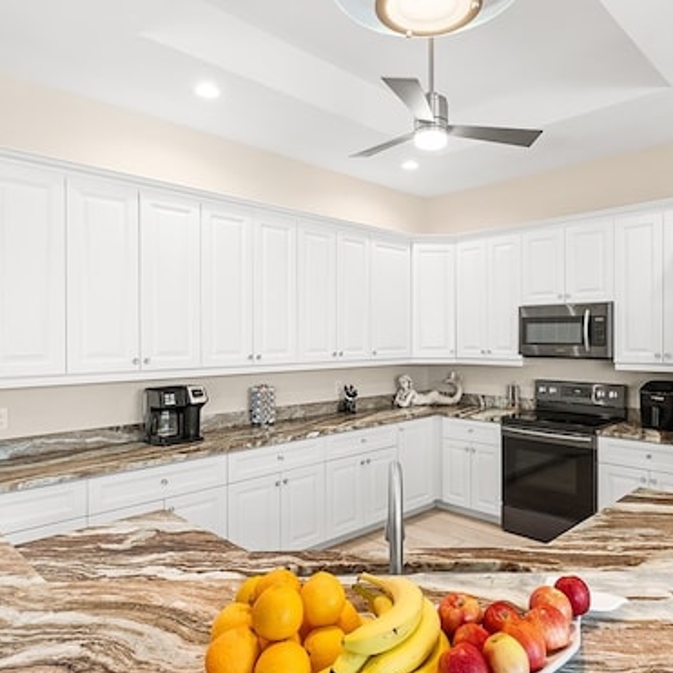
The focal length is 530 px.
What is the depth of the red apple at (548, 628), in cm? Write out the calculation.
Edge pixels: (531, 608), (561, 649)
Real size ~ 8.7 cm
Size in the image = sqrt((561 - 531)**2 + (649 - 608)**2) = 51 px
Depth = focal length * real size / size in the image = 530 * 8.7 / 51 = 90.4 cm
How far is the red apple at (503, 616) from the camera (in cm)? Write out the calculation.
Edge pixels: (482, 616), (520, 616)
Real size ~ 6.4 cm
Size in the image = 520 - 482 = 38 px
Depth = focal length * real size / size in the image = 530 * 6.4 / 38 = 89.3 cm
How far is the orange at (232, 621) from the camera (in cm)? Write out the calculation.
Edge pixels: (210, 628), (251, 613)
Real size ~ 6.8 cm
Size in the image = sqrt((251 - 210)**2 + (628 - 613)**2) = 44 px
Depth = focal length * real size / size in the image = 530 * 6.8 / 44 = 81.9 cm
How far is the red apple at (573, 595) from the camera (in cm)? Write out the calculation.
Edge pixels: (562, 576), (586, 613)
Real size ~ 8.7 cm
Size in the image = sqrt((586 - 562)**2 + (613 - 576)**2) = 44 px
Depth = focal length * real size / size in the image = 530 * 8.7 / 44 = 104.8 cm
